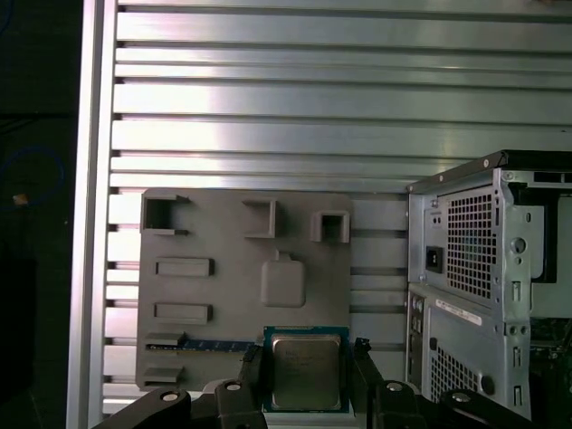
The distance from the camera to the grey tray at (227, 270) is 37 cm.
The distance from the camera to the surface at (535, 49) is 39 cm.
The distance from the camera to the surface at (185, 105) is 39 cm.
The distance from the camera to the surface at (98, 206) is 38 cm.
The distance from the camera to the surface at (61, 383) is 119 cm.
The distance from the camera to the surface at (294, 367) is 15 cm.
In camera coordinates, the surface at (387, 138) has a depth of 38 cm.
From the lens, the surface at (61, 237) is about 122 cm away.
